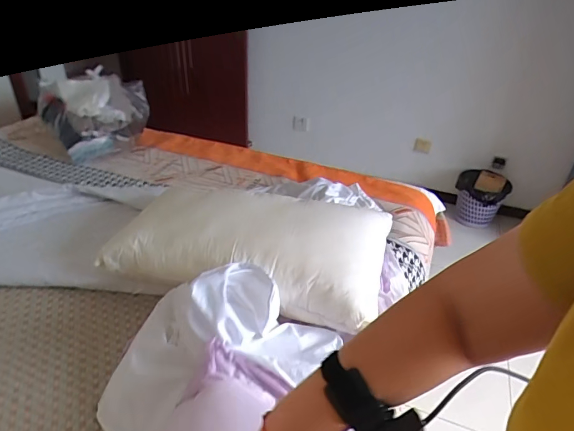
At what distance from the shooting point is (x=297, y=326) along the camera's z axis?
0.831 meters

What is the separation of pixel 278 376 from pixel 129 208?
2.372ft

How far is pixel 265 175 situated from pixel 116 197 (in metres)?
0.483

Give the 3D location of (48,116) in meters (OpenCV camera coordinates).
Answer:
(-0.838, -0.345, 1.407)

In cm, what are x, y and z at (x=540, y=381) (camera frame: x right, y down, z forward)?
(14.2, 9.3, 22.5)

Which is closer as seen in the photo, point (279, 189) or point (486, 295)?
point (486, 295)

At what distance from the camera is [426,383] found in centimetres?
36.7

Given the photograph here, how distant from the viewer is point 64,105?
135.7 cm

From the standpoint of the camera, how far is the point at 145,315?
3.031 feet

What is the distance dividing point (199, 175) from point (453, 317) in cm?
114.3

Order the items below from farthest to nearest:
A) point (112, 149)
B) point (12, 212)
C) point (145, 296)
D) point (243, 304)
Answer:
1. point (112, 149)
2. point (12, 212)
3. point (145, 296)
4. point (243, 304)

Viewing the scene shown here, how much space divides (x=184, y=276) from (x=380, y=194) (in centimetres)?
77.7

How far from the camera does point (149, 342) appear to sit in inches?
29.98

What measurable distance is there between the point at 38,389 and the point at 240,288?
17.39 inches

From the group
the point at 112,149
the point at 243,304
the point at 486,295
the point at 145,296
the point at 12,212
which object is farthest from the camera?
the point at 112,149

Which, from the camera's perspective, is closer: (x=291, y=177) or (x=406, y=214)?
(x=406, y=214)

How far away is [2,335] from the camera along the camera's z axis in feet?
2.824

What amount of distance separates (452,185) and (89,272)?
2080 millimetres

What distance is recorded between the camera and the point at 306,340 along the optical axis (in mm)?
801

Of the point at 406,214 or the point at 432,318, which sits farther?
the point at 406,214

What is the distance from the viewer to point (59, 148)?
1468mm

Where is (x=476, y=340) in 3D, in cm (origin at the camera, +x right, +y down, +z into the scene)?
(16.9, 11.2, 35.9)

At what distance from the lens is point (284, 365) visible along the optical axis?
2.385ft
